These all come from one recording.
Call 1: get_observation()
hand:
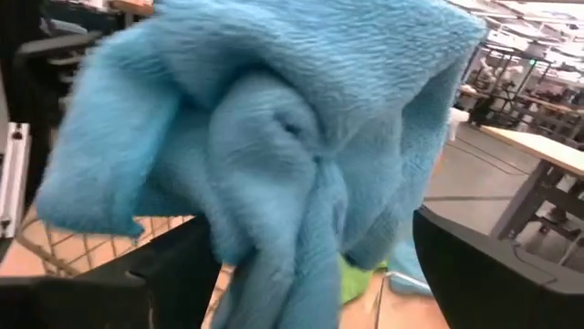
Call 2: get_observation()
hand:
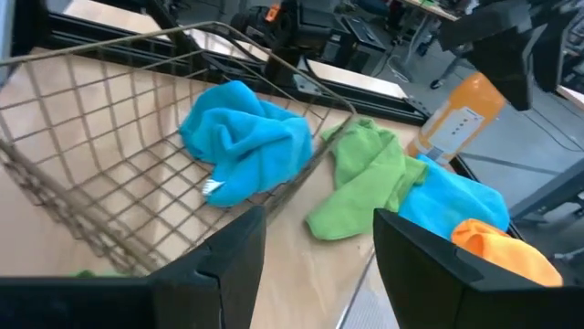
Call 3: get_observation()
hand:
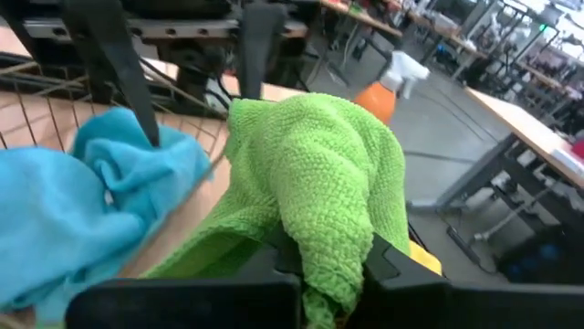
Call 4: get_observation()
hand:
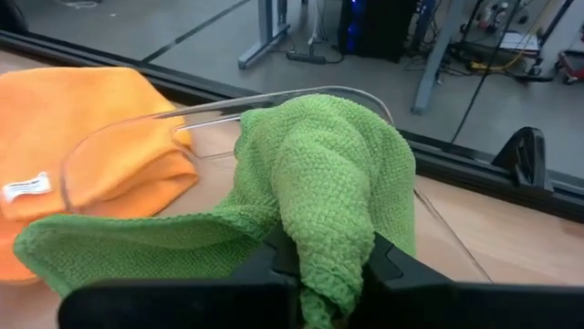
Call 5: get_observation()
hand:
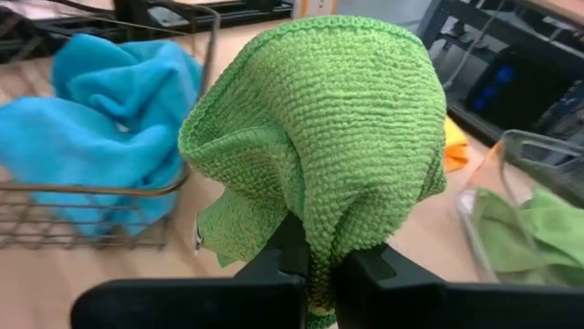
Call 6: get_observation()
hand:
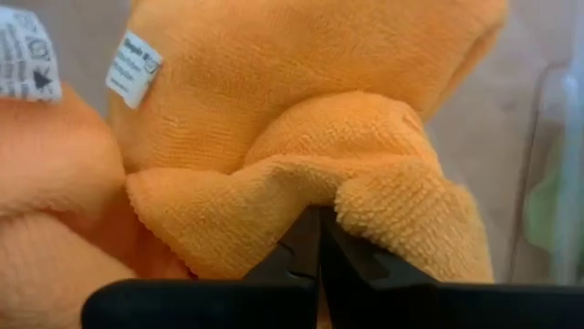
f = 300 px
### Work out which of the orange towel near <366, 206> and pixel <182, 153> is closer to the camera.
The orange towel near <366, 206>, I think.

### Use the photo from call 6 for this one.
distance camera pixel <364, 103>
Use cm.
The camera is 10.9 cm from pixel <364, 103>.

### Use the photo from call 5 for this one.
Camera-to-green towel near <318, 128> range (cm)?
It's about 8.0 cm away.

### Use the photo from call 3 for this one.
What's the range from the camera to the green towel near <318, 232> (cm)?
6.7 cm, roughly.

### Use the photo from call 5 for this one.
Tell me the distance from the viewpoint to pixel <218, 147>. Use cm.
The camera is 9.8 cm from pixel <218, 147>.

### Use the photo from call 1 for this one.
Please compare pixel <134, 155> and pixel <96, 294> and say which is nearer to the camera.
That's pixel <96, 294>.

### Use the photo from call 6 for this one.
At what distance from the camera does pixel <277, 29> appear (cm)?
Its depth is about 11.4 cm.

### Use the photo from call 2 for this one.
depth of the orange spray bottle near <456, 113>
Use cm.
About 48.8 cm from the camera.

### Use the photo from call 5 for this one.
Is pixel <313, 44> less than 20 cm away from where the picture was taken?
yes

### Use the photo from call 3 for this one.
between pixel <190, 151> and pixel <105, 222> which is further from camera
Pixel <190, 151> is further.

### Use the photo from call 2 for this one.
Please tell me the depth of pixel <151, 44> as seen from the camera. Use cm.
Maybe 47.3 cm.

